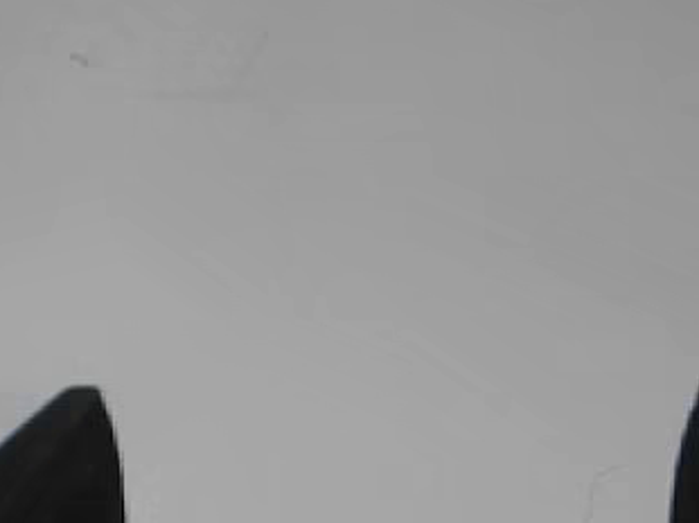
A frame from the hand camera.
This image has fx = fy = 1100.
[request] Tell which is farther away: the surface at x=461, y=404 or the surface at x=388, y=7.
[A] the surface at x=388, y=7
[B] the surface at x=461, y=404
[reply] [A] the surface at x=388, y=7
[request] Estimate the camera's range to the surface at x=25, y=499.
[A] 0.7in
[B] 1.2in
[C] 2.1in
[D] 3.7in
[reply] [D] 3.7in
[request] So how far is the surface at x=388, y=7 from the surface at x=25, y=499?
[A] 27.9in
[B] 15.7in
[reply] [B] 15.7in
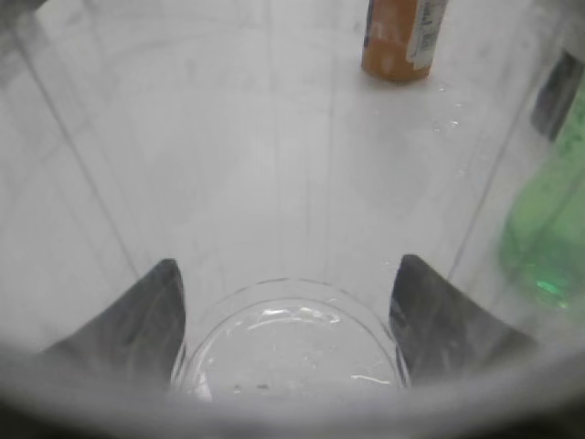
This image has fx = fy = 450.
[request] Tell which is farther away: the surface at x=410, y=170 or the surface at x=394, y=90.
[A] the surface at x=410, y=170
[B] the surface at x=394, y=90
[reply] [B] the surface at x=394, y=90
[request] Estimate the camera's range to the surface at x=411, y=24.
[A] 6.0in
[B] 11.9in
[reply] [B] 11.9in
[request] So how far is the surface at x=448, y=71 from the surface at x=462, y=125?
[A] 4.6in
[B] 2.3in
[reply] [B] 2.3in
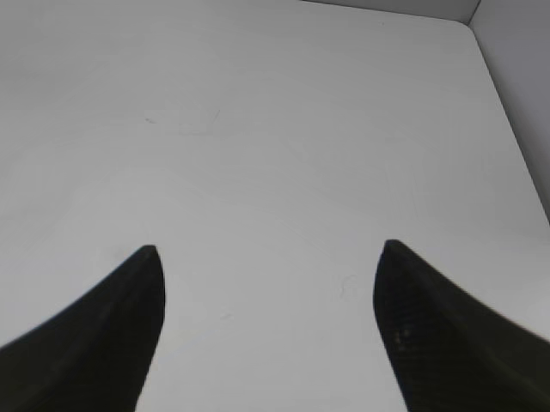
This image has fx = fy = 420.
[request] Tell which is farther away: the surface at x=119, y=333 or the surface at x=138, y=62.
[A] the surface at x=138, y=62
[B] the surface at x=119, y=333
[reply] [A] the surface at x=138, y=62
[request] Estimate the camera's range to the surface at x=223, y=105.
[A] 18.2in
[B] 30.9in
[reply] [A] 18.2in
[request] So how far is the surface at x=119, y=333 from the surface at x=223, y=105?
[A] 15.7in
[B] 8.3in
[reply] [A] 15.7in
